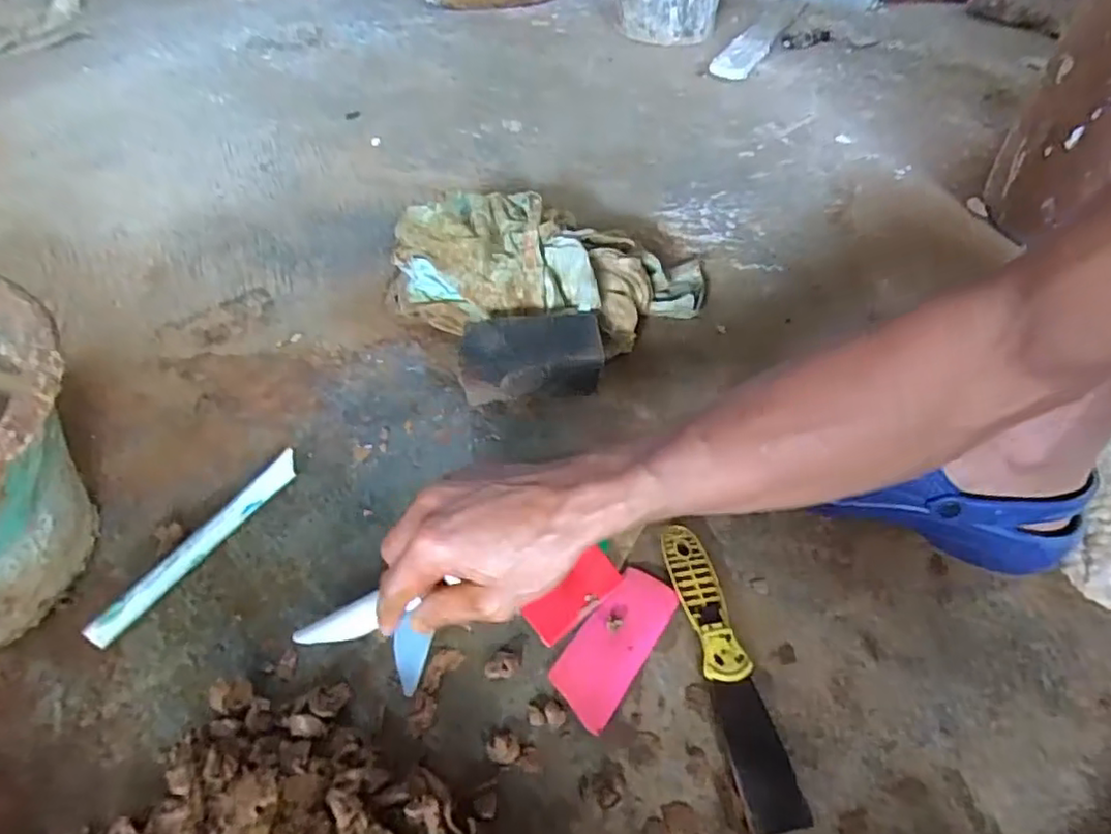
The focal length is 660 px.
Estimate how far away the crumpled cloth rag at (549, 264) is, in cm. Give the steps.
Edge pixels: (393, 246), (708, 294)
Actual span ≈ 31.2 cm
Span in pixels = sqrt((708 - 393)^2 + (294 - 246)^2) = 319 px
Depth = focal length * actual span / span in pixels = 660 * 31.2 / 319 = 64.6 cm
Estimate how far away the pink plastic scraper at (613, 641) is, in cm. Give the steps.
Edge pixels: (655, 577), (571, 710)
Actual span ≈ 10.4 cm
Span in pixels = sqrt((655 - 571)^2 + (710 - 577)^2) = 157 px
Depth = focal length * actual span / span in pixels = 660 * 10.4 / 157 = 43.7 cm
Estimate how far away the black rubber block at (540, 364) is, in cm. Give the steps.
Edge pixels: (458, 364), (604, 347)
Actual span ≈ 12.8 cm
Span in pixels = sqrt((604 - 458)^2 + (364 - 347)^2) = 147 px
Depth = focal length * actual span / span in pixels = 660 * 12.8 / 147 = 57.5 cm
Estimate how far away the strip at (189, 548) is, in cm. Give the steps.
Edge pixels: (90, 643), (293, 461)
Actual span ≈ 19.4 cm
Span in pixels = sqrt((293 - 90)^2 + (643 - 461)^2) = 273 px
Depth = focal length * actual span / span in pixels = 660 * 19.4 / 273 = 46.9 cm
